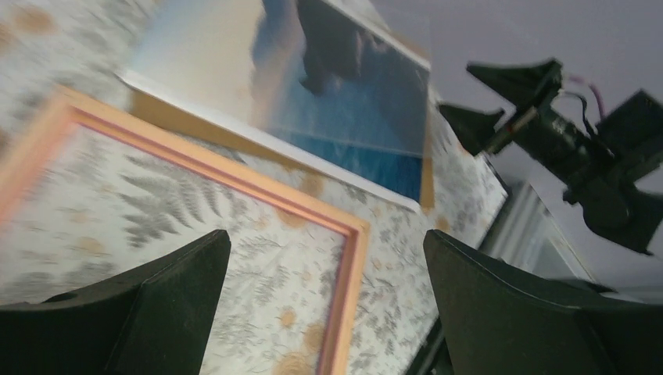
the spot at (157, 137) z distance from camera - 0.32 m
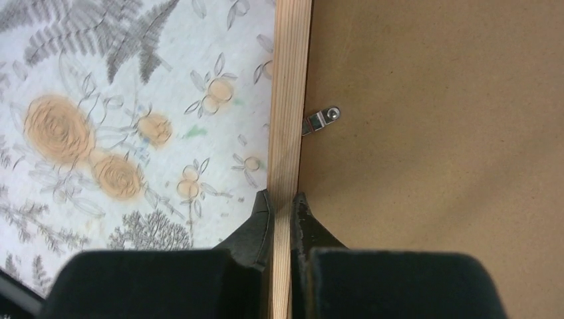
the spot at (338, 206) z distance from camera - 0.16 m
